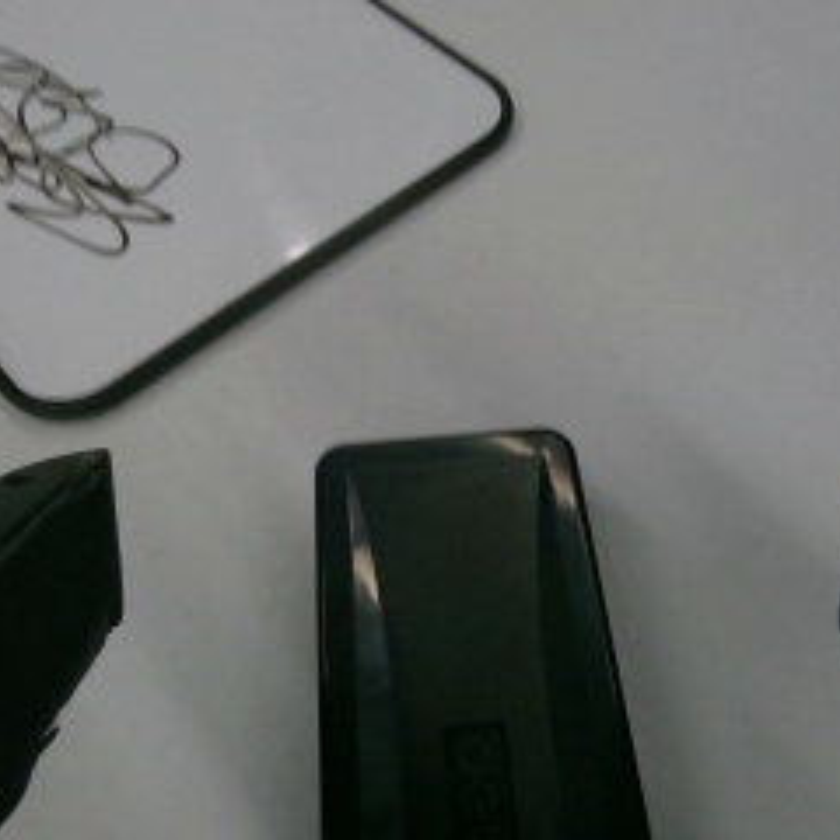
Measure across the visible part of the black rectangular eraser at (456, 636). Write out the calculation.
Actual size ≈ 4.8 cm
Endpoints: (321, 639), (611, 634)
Size in the image = sqrt((611 - 321)^2 + (639 - 634)^2) = 290 px
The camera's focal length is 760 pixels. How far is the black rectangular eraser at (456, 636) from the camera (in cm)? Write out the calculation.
Depth = focal length * actual size / size in the image = 760 * 4.8 / 290 = 12.6 cm
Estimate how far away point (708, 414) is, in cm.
17.2
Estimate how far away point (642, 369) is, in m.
0.178
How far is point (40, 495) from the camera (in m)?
0.076
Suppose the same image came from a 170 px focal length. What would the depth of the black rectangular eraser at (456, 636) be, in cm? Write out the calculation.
Depth = focal length * actual size / size in the image = 170 * 4.8 / 290 = 2.8 cm
